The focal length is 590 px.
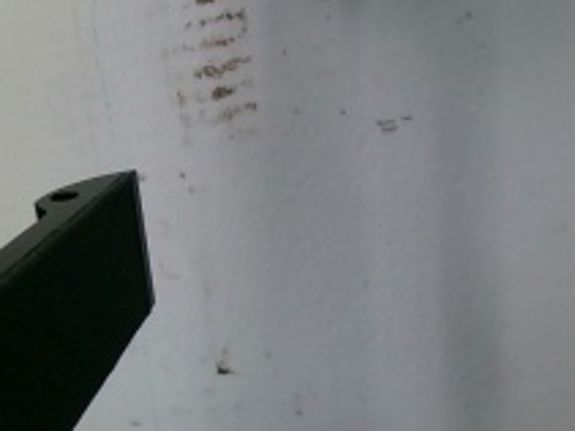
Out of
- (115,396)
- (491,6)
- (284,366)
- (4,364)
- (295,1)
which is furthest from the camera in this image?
(115,396)

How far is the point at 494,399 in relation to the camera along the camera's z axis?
270mm

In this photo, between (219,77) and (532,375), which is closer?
(532,375)

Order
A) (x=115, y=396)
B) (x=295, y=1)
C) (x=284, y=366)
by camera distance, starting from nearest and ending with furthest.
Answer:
(x=295, y=1) → (x=284, y=366) → (x=115, y=396)

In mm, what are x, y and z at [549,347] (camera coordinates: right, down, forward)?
(119, 61, 259)

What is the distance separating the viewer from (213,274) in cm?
30.3

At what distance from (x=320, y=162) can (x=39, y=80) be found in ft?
0.495

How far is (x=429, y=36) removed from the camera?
0.841 feet

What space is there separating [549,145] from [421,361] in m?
0.116

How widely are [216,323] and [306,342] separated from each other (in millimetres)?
46

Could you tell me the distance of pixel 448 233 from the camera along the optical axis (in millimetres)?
266

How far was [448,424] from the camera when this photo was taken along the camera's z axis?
278mm

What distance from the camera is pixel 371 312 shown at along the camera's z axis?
0.924ft

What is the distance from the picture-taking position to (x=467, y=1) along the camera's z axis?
0.249 meters

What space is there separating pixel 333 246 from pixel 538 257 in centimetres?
9.5

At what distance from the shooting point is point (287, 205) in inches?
11.29

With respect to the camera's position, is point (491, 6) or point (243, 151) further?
point (243, 151)

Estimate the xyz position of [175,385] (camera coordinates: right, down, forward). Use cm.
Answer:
(-5.5, 8.6, 31.7)

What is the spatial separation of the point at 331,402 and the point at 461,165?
5.18 inches

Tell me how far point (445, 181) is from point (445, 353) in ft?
0.265

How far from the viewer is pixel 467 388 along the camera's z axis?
273 mm

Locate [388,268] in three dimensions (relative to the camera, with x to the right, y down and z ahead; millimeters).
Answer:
(48, 25, 276)

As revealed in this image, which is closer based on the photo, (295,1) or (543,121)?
(543,121)
